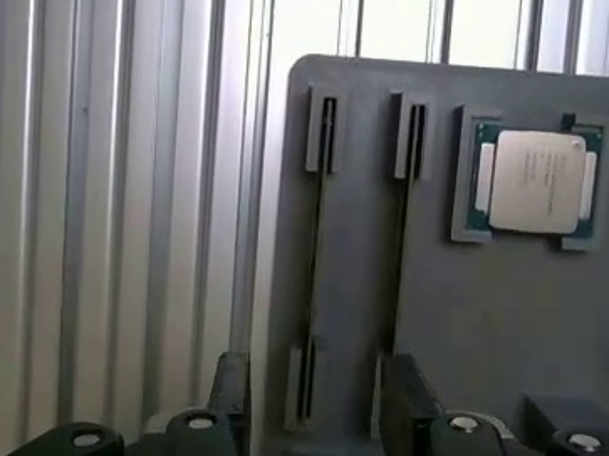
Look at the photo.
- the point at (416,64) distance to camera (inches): 11.3
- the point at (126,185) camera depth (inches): 11.6
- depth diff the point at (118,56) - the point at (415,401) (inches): 6.6
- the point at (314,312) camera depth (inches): 11.7
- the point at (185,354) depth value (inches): 12.1
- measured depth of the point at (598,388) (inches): 12.2
